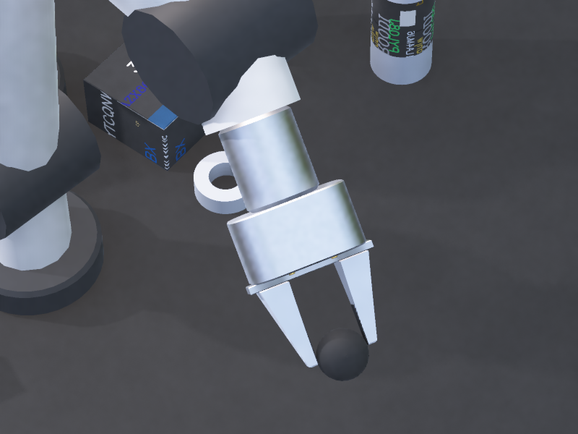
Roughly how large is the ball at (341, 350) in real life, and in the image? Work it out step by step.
Actual size ≈ 3.9 cm
Opposite edges: (336, 328), (349, 379)
Size in the image = sqrt((349 - 336)^2 + (379 - 328)^2) = 53 px
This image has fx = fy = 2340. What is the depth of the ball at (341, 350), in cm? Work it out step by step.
Depth = focal length * actual size / size in the image = 2340 * 3.9 / 53 = 172.2 cm
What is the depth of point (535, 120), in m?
2.231
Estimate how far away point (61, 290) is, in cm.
207.9
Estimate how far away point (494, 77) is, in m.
2.264
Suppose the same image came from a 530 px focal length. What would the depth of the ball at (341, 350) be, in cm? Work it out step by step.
Depth = focal length * actual size / size in the image = 530 * 3.9 / 53 = 39.0 cm
